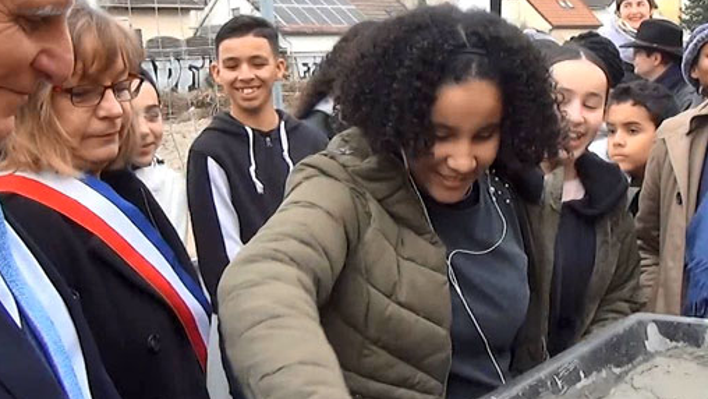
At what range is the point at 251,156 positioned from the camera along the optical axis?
3.77 m

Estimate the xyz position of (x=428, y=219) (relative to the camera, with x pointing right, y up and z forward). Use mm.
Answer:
(148, -40, 1721)

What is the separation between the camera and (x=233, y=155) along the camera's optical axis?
3.74m

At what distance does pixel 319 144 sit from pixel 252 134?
1.01ft

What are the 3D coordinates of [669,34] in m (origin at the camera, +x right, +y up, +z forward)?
(1.78, 0.93, 4.81)

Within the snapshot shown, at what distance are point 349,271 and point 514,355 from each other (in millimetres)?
498

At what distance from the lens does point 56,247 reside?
5.95 feet

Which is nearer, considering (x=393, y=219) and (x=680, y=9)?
(x=393, y=219)

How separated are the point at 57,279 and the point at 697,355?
1.43 metres

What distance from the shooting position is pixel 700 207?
7.59 feet

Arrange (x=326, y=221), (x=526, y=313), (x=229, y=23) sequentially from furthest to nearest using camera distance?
(x=229, y=23)
(x=526, y=313)
(x=326, y=221)

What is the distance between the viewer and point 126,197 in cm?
217

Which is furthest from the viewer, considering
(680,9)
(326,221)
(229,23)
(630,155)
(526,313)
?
(680,9)

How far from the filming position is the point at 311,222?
5.08ft

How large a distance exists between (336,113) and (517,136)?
0.41 metres

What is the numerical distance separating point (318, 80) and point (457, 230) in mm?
2474

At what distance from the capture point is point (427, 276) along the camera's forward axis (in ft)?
5.36

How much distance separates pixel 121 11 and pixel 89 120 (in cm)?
390

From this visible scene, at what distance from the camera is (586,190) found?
2.11 metres

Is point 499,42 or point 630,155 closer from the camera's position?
point 499,42

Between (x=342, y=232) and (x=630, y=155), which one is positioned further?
(x=630, y=155)

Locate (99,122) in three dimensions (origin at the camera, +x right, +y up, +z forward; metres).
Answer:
(-0.56, 0.17, 2.01)

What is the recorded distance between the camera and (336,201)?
162 centimetres
